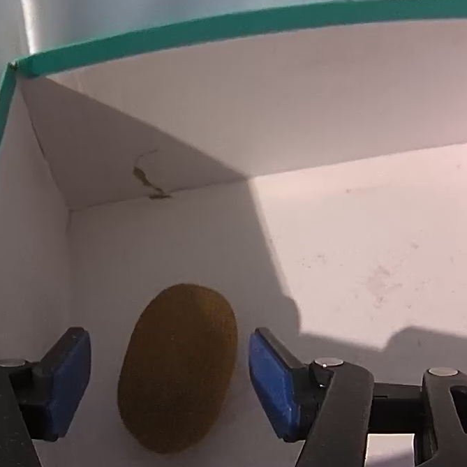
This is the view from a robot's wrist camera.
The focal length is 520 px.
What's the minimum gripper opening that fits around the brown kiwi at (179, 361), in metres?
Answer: 0.043 metres
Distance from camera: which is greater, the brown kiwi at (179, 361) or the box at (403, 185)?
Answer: the box
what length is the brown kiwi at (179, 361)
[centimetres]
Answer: 7.1 centimetres
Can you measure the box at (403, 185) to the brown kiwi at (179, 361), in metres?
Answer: 0.178 metres
